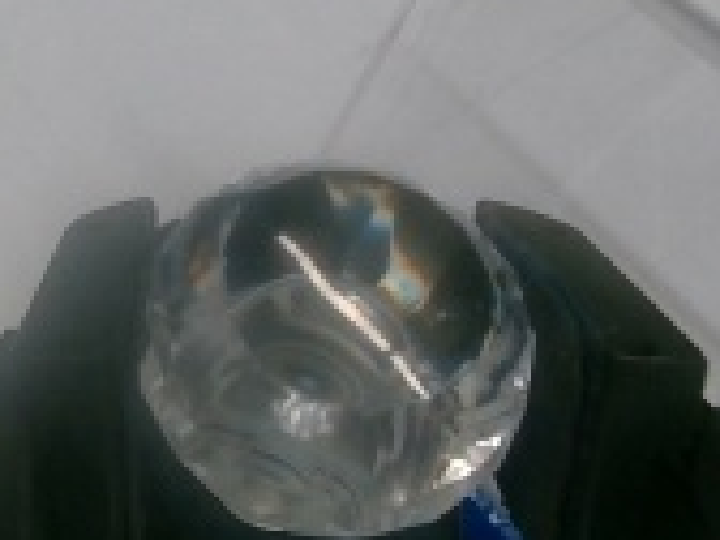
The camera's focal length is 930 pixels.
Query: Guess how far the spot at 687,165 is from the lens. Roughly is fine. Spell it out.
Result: two hundred forty-four millimetres
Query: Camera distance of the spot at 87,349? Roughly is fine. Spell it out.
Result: seventy-six millimetres
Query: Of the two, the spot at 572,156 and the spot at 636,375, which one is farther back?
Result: the spot at 572,156
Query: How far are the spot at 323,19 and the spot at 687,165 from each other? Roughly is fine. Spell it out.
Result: one hundred millimetres
